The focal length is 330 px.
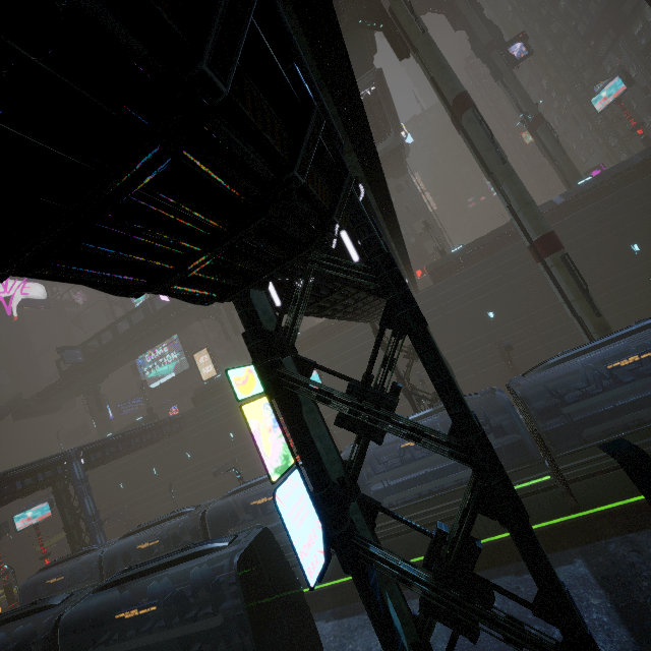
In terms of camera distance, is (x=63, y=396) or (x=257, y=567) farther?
(x=63, y=396)

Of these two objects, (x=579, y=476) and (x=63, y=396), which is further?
(x=63, y=396)

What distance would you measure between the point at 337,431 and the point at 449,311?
1620 centimetres

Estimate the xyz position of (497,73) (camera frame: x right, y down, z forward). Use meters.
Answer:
(16.97, -24.77, 32.03)

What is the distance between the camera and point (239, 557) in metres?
9.45

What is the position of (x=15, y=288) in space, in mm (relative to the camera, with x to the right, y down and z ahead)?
(-60365, -7236, 63438)

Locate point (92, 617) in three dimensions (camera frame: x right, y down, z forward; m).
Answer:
(-8.69, 10.89, 12.12)

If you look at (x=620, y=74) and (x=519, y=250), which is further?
(x=620, y=74)

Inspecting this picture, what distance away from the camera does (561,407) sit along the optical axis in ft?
44.8

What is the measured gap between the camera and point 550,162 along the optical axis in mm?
31734

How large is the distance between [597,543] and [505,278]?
21.7m

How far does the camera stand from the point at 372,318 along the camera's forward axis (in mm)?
16781

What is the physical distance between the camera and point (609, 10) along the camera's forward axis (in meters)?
40.2

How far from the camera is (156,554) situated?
739 inches

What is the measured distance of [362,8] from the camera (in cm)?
2064

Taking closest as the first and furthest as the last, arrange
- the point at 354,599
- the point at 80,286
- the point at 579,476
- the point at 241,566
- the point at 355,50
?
the point at 241,566 < the point at 579,476 < the point at 354,599 < the point at 355,50 < the point at 80,286

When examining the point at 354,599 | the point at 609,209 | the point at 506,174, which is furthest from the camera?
the point at 609,209

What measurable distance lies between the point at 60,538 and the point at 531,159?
108579mm

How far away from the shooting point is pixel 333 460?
6.19 meters

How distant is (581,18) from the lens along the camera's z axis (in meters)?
42.9

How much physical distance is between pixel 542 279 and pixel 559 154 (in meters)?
12.4

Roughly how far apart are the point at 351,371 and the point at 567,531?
21.6m

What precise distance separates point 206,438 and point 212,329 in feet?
59.8
